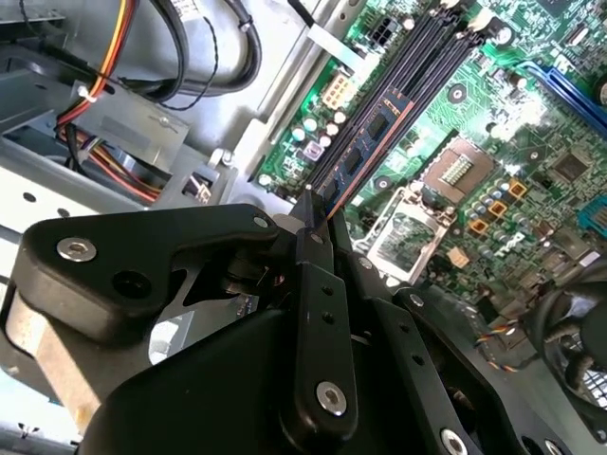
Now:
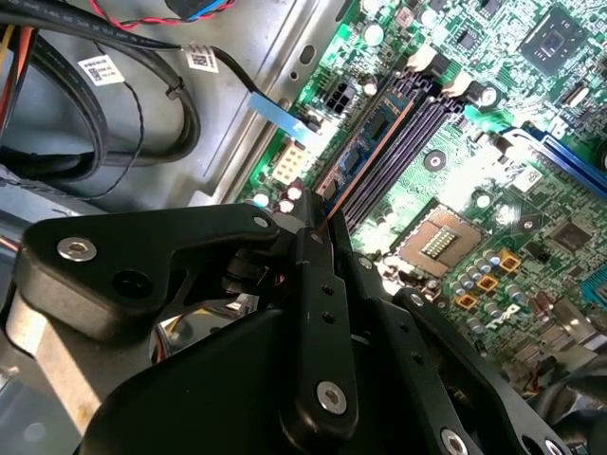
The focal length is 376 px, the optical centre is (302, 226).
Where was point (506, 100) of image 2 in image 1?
[519, 39]
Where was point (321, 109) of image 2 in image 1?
[364, 45]
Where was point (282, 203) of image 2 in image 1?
[328, 126]
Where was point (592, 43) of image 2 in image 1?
out of view
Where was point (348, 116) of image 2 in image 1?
[387, 51]
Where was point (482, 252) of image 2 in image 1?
[493, 181]
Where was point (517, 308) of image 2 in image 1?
[522, 237]
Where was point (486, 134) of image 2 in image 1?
[501, 69]
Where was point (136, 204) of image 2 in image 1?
[198, 132]
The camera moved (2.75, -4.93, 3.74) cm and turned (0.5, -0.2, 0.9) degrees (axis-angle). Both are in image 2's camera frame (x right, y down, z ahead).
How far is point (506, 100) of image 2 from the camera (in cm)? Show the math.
Match in image 1: (519, 39)
Lens distortion: small
With the camera's turn undone = (519, 39) rotated by (-0.5, 0.2, -0.9) degrees = (517, 39)
Disparity in y = 39 − 100 = -61 px
Pixels from centre = 39 − 226 = -187 px
Depth = (focal length × move down − pixels from centre × move ahead) ÷ disparity = (376 × (-4.93) − (-187) × 3.74) ÷ (-61) = (-1853.68 − (-699.38)) ÷ (-61) = -1154.3 ÷ (-61) = 18.9 cm
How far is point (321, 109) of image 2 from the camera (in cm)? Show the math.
Match in image 1: (364, 45)
Lens distortion: small
With the camera's turn undone = (364, 45) rotated by (-0.5, 0.2, -0.9) degrees = (362, 48)
Disparity in y = 48 − 109 = -61 px
Pixels from centre = 48 − 226 = -178 px
Depth = (focal length × move down − pixels from centre × move ahead) ÷ disparity = (376 × (-4.93) − (-178) × 3.74) ÷ (-61) = (-1853.68 − (-665.72)) ÷ (-61) = -1187.96 ÷ (-61) = 19.5 cm
